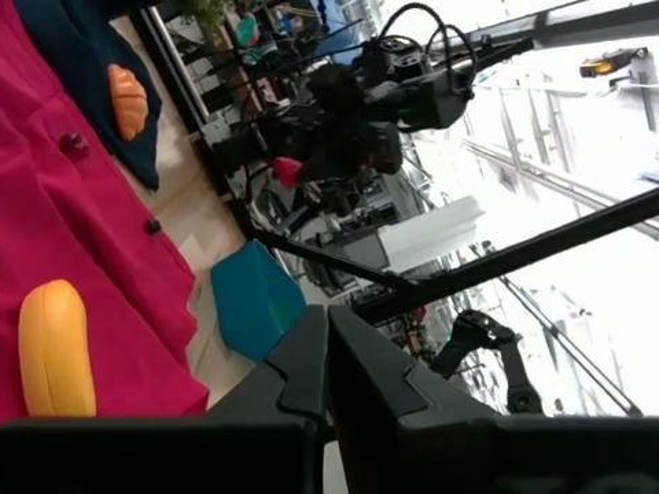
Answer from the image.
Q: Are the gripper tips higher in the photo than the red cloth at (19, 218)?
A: no
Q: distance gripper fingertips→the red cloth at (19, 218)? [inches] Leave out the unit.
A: 10
